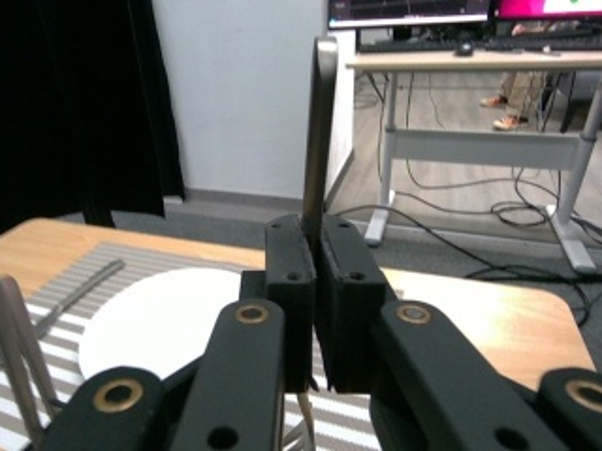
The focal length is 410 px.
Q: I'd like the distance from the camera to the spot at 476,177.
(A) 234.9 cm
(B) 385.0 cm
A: A
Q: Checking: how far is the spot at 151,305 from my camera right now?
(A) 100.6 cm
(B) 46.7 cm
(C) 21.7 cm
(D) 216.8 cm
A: B
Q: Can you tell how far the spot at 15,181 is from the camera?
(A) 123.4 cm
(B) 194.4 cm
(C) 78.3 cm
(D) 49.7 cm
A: A
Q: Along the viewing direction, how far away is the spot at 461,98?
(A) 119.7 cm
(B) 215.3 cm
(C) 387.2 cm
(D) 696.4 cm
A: C
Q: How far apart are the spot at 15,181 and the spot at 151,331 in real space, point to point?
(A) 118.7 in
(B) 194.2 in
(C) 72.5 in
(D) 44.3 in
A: D
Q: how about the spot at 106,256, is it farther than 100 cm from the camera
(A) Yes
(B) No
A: B
